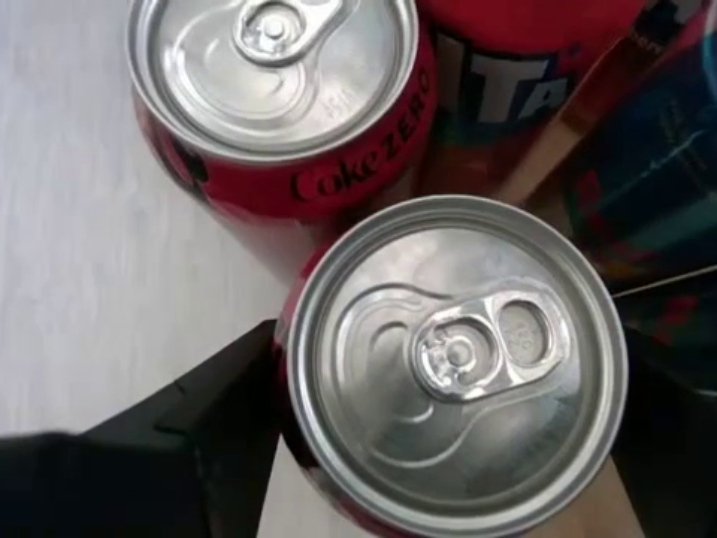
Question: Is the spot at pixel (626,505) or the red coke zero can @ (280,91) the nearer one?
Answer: The red coke zero can @ (280,91)

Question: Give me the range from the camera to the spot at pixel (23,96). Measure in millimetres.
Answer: 279 mm

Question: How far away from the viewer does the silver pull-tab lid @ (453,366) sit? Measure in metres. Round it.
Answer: 0.08 m

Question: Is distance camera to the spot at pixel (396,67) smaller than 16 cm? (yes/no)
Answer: Yes

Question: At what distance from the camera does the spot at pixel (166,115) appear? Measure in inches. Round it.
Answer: 3 in

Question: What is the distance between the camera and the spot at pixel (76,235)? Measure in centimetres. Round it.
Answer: 26 cm

